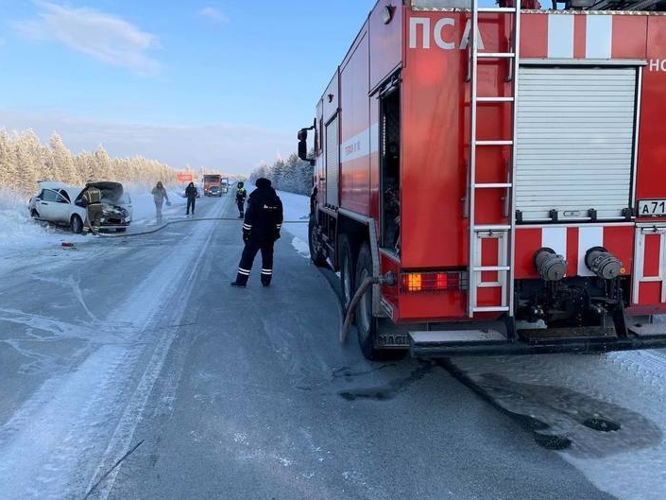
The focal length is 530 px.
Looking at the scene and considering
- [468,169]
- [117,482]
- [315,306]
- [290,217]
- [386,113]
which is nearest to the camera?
[117,482]

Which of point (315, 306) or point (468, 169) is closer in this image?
point (468, 169)

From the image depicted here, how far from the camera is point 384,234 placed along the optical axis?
15.4 ft

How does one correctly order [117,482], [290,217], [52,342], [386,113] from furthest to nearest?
[290,217] → [52,342] → [386,113] → [117,482]

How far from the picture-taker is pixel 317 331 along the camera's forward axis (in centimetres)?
627

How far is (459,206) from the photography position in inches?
149

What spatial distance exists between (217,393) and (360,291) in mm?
1470

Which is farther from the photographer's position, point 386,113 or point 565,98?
point 386,113

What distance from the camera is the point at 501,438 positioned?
360 centimetres

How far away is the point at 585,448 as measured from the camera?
3.42m

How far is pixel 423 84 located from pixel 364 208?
5.93ft

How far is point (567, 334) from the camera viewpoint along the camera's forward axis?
3.94 metres

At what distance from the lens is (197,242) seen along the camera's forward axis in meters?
15.4

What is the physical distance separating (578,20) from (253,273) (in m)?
7.77

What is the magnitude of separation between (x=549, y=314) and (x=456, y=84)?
1.84 meters

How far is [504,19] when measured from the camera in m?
3.66

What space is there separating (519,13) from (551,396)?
2886 mm

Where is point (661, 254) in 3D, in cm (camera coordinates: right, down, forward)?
(245, 4, 398)

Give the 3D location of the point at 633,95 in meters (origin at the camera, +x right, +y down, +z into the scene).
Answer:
(2.16, -1.11, 3.82)

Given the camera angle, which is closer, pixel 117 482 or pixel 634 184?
pixel 117 482

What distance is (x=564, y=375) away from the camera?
187 inches

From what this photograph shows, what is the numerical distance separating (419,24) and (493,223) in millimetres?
1470

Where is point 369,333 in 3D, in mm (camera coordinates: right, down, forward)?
(343, 774, 4959)
